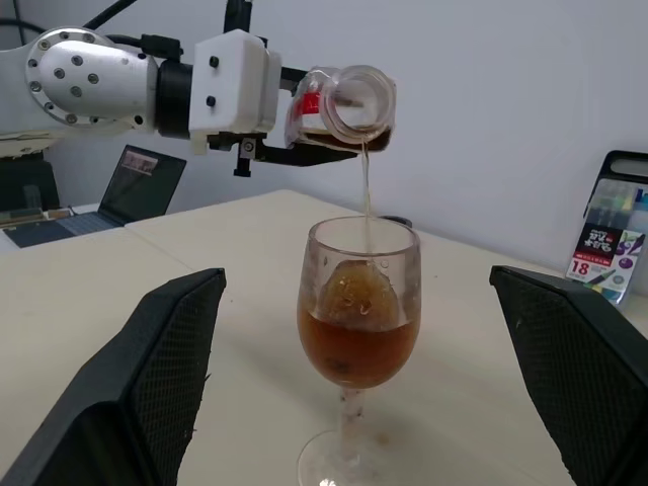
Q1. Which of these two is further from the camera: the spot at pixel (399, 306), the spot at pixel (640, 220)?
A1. spot at pixel (640, 220)

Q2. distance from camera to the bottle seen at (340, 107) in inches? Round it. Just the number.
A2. 8

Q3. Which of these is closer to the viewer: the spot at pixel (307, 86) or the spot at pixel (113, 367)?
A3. spot at pixel (113, 367)

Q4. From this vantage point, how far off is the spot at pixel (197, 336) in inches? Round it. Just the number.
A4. 3

